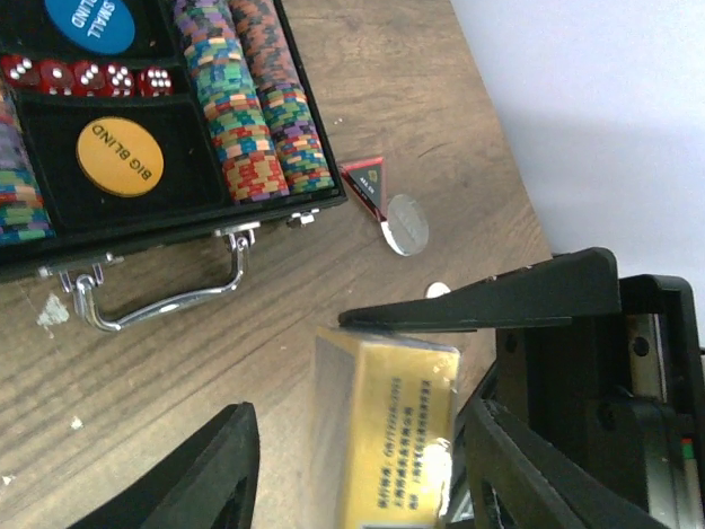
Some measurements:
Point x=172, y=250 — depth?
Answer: 28.1 cm
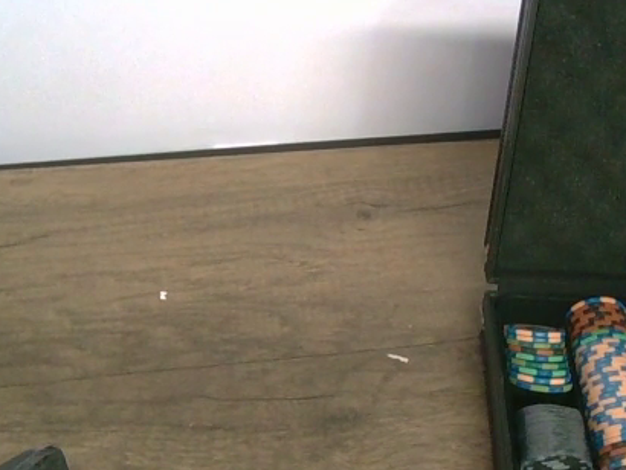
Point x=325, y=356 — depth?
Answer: 41.3 cm
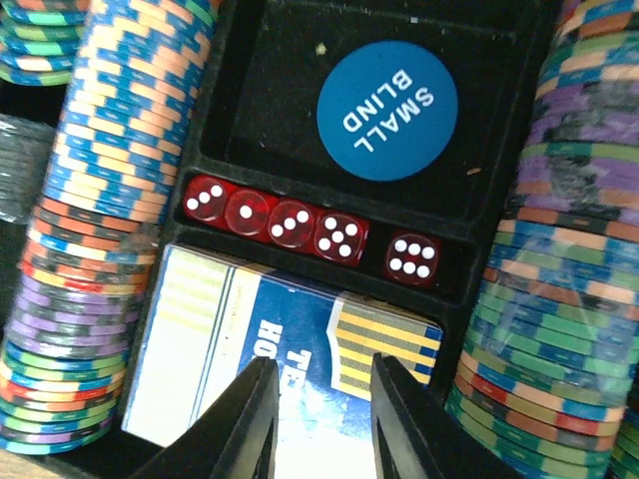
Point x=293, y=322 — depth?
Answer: 11.8 cm
